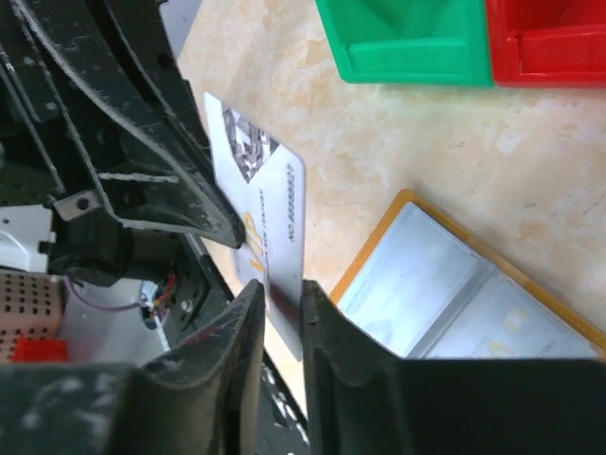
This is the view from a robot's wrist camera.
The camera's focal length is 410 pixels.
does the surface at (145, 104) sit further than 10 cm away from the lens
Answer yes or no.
yes
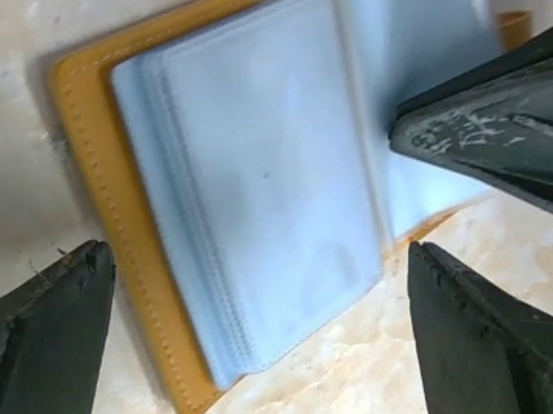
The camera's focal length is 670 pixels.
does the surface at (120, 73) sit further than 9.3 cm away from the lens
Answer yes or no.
yes
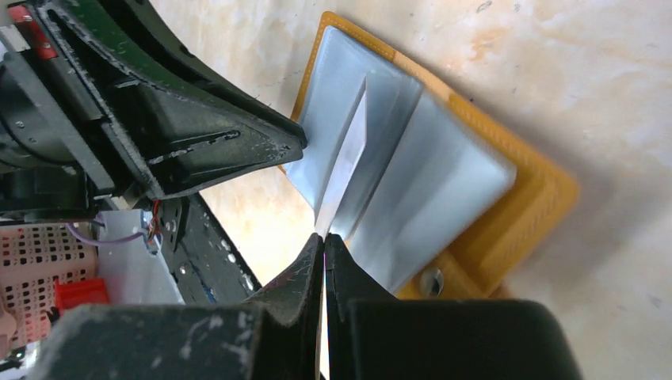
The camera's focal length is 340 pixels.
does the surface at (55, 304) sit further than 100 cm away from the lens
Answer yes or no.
no
